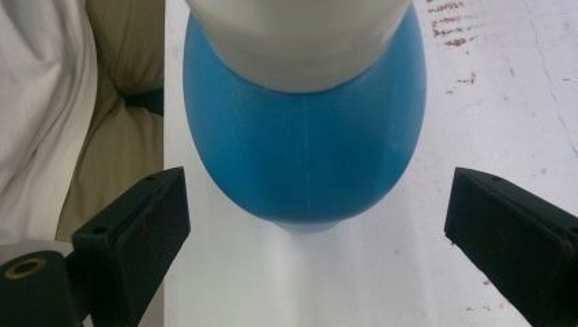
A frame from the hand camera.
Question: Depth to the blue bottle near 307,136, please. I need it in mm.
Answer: I'd estimate 49 millimetres.

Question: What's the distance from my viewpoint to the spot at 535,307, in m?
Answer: That's 0.066 metres.

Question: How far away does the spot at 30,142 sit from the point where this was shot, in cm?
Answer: 31.7 centimetres, roughly.

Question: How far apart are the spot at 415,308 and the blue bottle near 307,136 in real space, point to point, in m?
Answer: Somewhere around 0.196 metres.

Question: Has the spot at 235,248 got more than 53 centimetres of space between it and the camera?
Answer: no

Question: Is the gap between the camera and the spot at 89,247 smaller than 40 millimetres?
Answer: no

